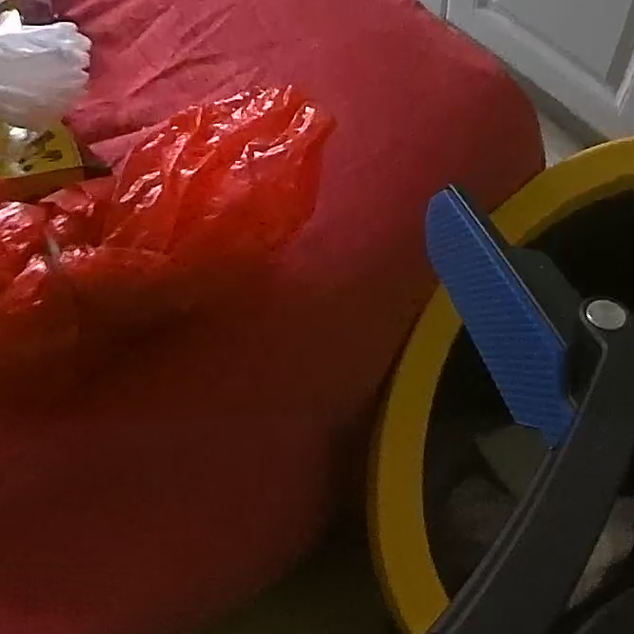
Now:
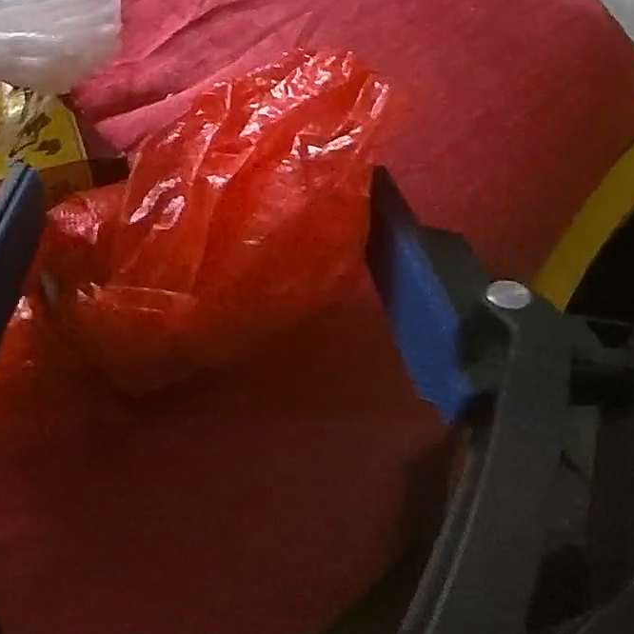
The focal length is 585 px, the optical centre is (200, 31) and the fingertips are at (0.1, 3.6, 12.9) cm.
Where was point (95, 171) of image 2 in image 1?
[86, 174]
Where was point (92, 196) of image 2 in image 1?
[89, 185]
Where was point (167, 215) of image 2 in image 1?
[148, 197]
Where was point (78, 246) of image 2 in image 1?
[76, 218]
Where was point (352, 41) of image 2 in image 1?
[291, 83]
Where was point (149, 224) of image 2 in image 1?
[134, 203]
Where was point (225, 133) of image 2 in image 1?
[193, 142]
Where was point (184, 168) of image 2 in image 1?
[162, 165]
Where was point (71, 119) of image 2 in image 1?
[70, 136]
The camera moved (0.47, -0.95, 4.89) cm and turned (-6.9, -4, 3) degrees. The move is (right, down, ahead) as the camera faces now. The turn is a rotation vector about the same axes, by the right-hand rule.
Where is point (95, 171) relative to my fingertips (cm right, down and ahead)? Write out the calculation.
Same point in image 1: (86, 174)
Lens distortion: small
With the camera's turn undone = (86, 174) rotated by (6.9, 4, -3) degrees = (135, 105)
Parallax in y = 105 - 171 = -66 px
Pixels from centre = 105 - 31 = 74 px
Depth = (focal length * move down - pixels from centre * move ahead) / parallax = (585 * (-0.95) - 74 * 4.89) / (-66) = (-555.75 - 361.86) / (-66) = -917.61 / (-66) = 13.9 cm
Right of the camera ≈ -2.6 cm
Down from the camera ≈ 3.5 cm
From the fingertips = (right, down, depth) - fingertips = (-2.6, 3.5, 13.9) - (0.1, 3.6, 12.9) = (-2.7, -0.1, 1.0) cm
If I closed now, would that point be between the fingertips? maybe
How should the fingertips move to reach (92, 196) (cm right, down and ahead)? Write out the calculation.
Same point in image 1: (89, 185)
Lens distortion: small
With the camera's turn undone = (89, 185) rotated by (6.9, 4, -3) degrees = (139, 115)
Parallax in y = 115 - 196 = -81 px
Pixels from centre = 115 - 31 = 84 px
Depth = (focal length * move down - pixels from centre * move ahead) / parallax = (585 * (-0.95) - 84 * 4.89) / (-81) = (-555.75 - 410.76) / (-81) = -966.51 / (-81) = 11.9 cm
Right of the camera ≈ -2.3 cm
Down from the camera ≈ 3.5 cm
From the fingertips = (right, down, depth) - fingertips = (-2.3, 3.5, 11.9) - (0.1, 3.6, 12.9) = (-2.4, -0.1, -1.0) cm
If I closed now, would that point be between the fingertips? maybe
